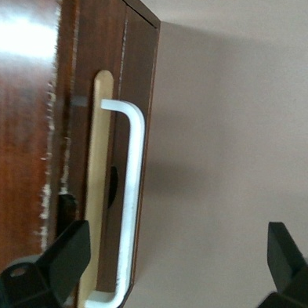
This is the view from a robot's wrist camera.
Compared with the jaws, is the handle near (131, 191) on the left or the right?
left
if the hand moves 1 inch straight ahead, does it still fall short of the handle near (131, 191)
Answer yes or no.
yes
